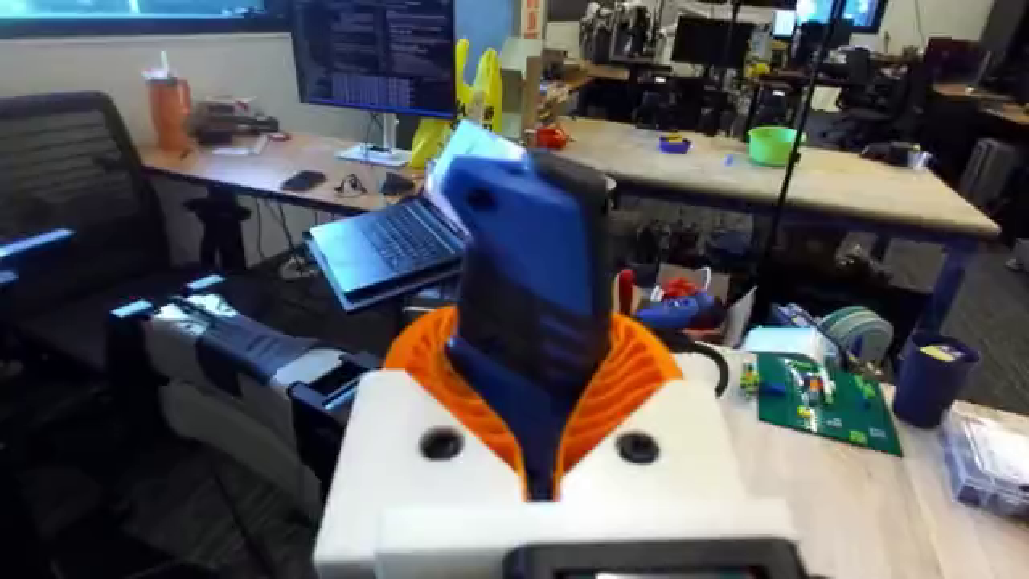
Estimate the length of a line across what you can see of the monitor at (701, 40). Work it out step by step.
True span ≈ 53.8 cm
Endpoints: (676, 37), (747, 46)
Span in pixels = √((747 - 676)² + (46 - 37)²) = 72 px
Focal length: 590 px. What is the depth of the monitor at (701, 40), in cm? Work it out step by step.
Distance = focal length × true span / span in pixels = 590 × 53.8 / 72 = 440.9 cm
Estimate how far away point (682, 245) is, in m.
2.788
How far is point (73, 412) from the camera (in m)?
1.932
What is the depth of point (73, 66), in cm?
194.5
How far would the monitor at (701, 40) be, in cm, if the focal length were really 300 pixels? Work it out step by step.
Distance = focal length × true span / span in pixels = 300 × 53.8 / 72 = 224.2 cm
